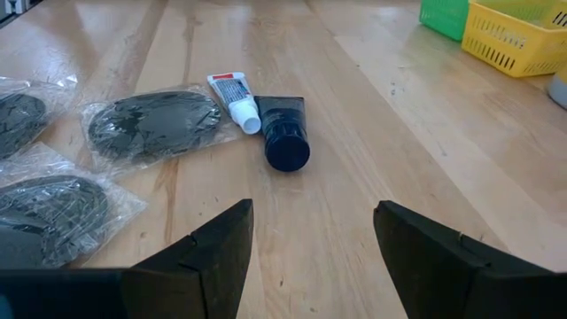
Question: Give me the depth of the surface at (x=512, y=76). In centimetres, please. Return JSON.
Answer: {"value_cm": 33.4}

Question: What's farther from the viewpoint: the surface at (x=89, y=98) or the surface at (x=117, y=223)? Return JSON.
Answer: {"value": "surface at (x=89, y=98)"}

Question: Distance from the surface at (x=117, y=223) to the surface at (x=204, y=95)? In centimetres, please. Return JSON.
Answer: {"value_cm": 13.6}

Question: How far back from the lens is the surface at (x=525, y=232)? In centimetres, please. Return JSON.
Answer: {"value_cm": 17.7}

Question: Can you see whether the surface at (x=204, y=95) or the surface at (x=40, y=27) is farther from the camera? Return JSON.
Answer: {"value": "surface at (x=40, y=27)"}

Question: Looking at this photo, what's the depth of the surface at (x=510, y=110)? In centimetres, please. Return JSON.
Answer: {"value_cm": 28.3}

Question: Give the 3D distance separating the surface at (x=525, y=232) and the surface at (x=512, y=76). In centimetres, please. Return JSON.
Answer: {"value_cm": 24.3}

